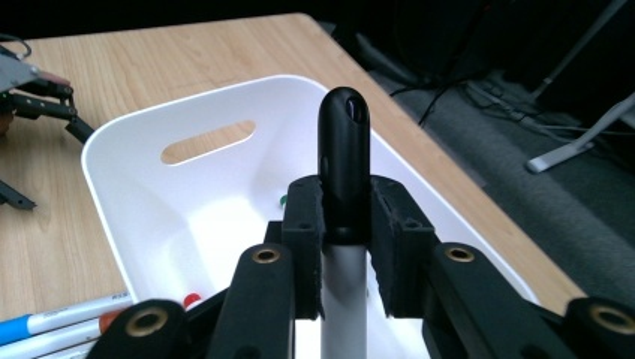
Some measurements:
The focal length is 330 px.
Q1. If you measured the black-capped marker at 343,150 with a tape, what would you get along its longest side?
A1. about 48mm

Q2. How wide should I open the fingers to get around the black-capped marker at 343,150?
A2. about 15mm

